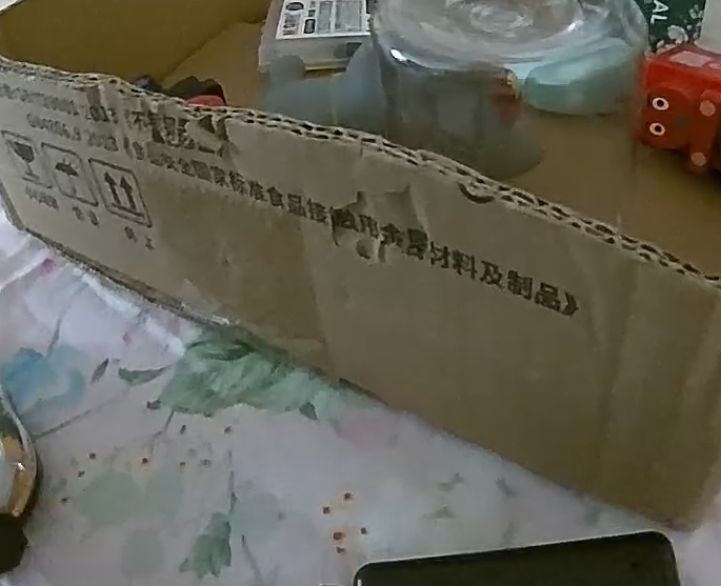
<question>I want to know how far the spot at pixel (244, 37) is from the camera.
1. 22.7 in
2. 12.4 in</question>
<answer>2</answer>
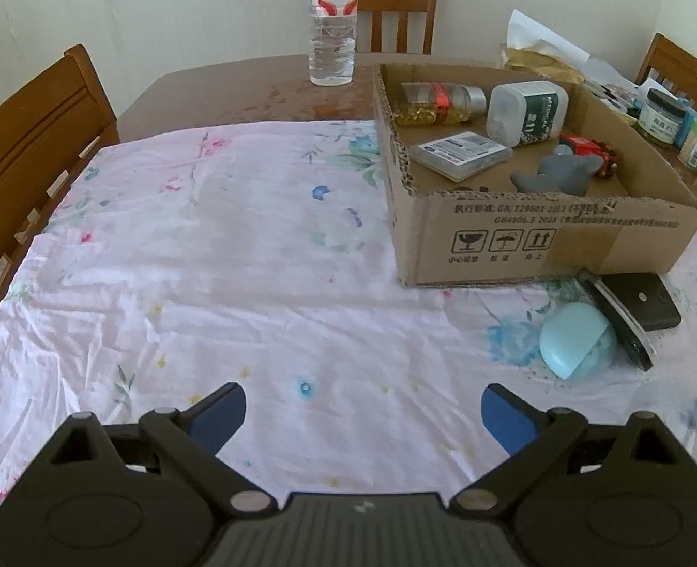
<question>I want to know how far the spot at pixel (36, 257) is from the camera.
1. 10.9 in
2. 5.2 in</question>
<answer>1</answer>
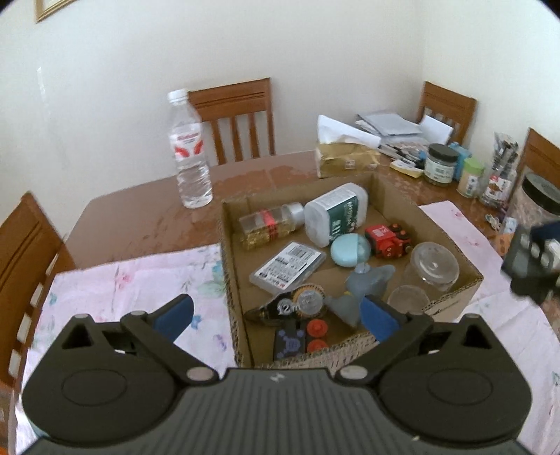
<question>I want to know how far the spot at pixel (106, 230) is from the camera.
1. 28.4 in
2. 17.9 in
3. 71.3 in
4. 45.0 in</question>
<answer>2</answer>
